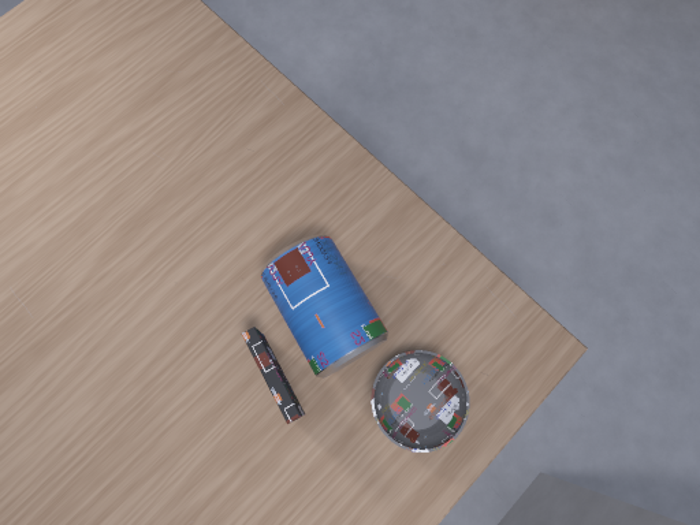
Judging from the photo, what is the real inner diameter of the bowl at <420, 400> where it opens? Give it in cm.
8.2

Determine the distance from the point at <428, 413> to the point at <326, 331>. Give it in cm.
13.4

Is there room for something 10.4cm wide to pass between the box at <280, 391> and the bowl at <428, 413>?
no

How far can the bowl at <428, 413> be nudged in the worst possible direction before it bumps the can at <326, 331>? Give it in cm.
1.6

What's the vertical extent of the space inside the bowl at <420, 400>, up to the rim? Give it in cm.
2.3

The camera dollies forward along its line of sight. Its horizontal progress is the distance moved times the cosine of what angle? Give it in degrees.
75

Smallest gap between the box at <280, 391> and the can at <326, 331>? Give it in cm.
2.4

